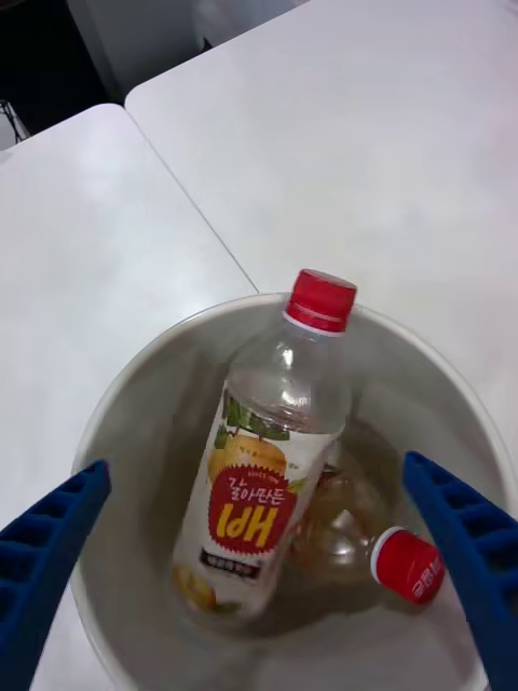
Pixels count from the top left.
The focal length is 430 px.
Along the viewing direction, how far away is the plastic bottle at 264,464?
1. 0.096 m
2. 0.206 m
2
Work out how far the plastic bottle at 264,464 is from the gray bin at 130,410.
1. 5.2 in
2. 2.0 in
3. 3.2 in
3
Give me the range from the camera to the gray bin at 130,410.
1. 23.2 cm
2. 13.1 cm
1
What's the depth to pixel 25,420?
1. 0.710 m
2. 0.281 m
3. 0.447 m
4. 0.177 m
3
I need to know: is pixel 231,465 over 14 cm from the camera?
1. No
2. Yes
2
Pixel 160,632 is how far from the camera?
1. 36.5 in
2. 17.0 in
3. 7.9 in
3
